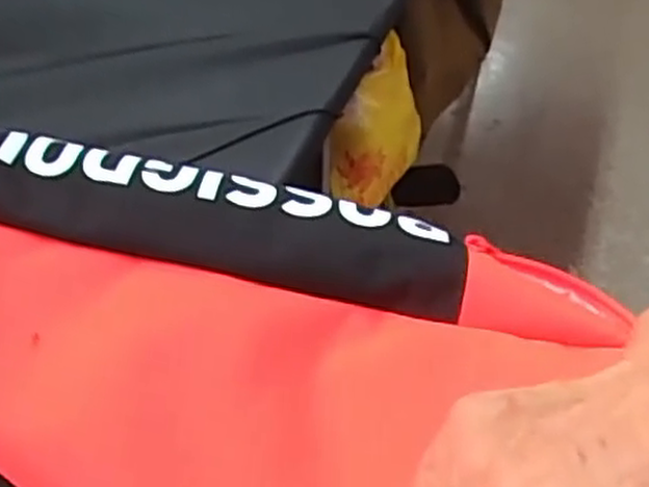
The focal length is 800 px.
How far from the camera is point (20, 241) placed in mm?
367

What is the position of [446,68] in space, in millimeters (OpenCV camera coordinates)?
(185, -267, 1225)

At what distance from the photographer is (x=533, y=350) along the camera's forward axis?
0.361m

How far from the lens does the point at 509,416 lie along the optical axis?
0.235 meters

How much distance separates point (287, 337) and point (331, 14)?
2.028 ft

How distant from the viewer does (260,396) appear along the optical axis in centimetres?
32.9

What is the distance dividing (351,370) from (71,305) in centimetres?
12.5

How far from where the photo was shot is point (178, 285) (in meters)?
0.364

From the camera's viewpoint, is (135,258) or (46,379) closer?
(46,379)

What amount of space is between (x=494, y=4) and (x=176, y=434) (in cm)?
104.7

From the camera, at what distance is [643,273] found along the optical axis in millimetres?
1416

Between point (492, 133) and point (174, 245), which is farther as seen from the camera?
point (492, 133)

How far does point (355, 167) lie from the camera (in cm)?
84.0

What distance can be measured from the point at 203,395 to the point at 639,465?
17.2cm

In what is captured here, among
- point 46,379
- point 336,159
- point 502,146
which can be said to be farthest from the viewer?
point 502,146

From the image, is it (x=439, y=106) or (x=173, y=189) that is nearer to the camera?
(x=173, y=189)

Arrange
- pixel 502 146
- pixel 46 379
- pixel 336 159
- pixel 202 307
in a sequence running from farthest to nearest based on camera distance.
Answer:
pixel 502 146
pixel 336 159
pixel 202 307
pixel 46 379

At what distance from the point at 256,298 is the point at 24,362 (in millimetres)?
104

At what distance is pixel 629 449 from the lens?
0.217m

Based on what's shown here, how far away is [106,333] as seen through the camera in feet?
1.113

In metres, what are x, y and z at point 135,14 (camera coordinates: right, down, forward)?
(-0.139, -0.169, 0.579)

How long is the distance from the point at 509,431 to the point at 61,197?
0.794 feet

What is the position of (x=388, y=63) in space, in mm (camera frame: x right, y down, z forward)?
(64, -179, 801)
